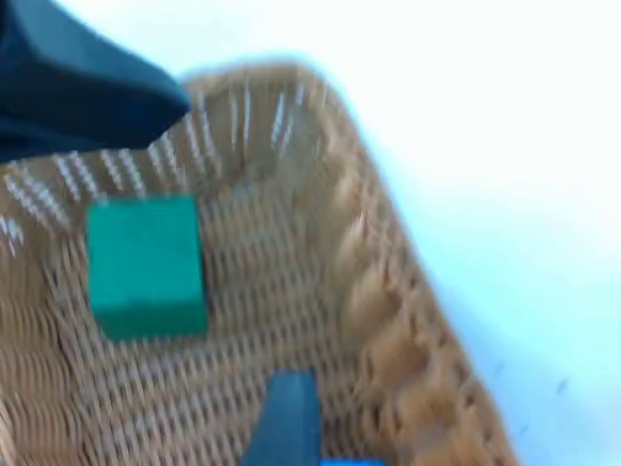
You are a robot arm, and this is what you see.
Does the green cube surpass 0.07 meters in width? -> no
